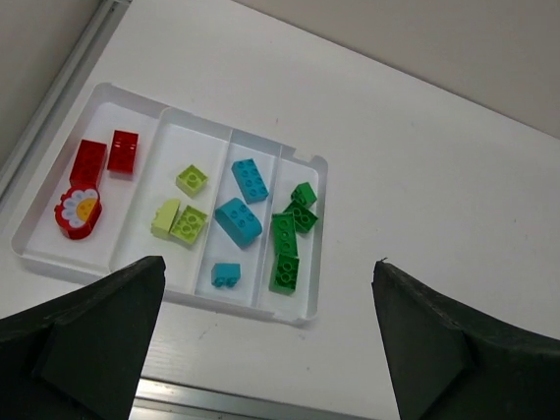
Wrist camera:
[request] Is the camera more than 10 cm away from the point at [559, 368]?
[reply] Nope
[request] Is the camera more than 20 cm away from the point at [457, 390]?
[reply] Nope
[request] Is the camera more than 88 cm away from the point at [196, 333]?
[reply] Nope
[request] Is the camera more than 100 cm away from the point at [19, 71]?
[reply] Nope
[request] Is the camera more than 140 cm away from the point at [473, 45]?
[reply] Nope
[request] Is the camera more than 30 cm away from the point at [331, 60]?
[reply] Yep
